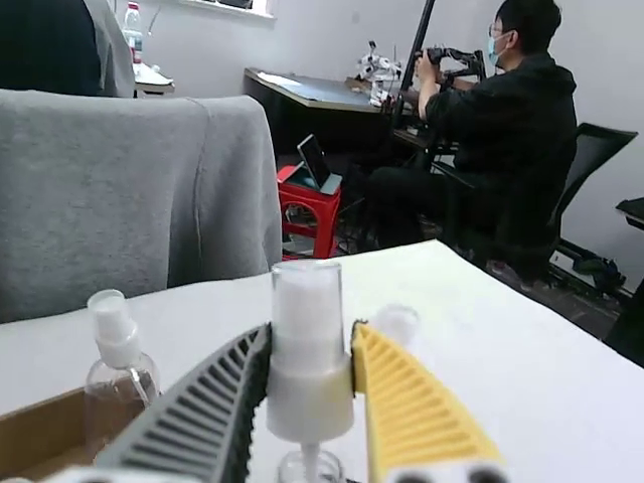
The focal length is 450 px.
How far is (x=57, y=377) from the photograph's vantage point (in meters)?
0.38

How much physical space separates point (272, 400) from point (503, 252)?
2094 millimetres

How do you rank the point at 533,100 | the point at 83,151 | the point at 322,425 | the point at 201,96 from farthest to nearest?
the point at 201,96, the point at 533,100, the point at 83,151, the point at 322,425

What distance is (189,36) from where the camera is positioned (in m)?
2.23

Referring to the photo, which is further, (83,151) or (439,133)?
(439,133)

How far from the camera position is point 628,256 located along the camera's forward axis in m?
2.74

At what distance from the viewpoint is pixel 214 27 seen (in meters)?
2.28

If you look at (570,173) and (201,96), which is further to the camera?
(201,96)

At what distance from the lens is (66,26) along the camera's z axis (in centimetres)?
67.0

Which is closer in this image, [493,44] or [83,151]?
[83,151]

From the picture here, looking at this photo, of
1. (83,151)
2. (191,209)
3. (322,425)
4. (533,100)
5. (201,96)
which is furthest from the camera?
(201,96)

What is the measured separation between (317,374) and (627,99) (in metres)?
2.94

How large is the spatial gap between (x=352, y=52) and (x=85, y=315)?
2.68 meters

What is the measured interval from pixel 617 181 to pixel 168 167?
9.920 feet

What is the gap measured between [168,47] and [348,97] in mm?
917

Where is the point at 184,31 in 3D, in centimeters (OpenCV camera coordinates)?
(-66.7, -102.1, 220.9)

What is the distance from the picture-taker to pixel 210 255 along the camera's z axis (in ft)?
1.94

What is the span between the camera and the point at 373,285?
2.031 feet

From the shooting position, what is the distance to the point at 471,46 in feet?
9.77

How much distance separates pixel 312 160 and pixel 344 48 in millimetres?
1162

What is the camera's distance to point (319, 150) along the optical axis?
2.05 meters

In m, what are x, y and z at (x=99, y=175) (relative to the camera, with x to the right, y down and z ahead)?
(-0.216, -0.065, 0.441)

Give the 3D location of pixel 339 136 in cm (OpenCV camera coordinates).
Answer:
(9.2, -57.2, 244.1)
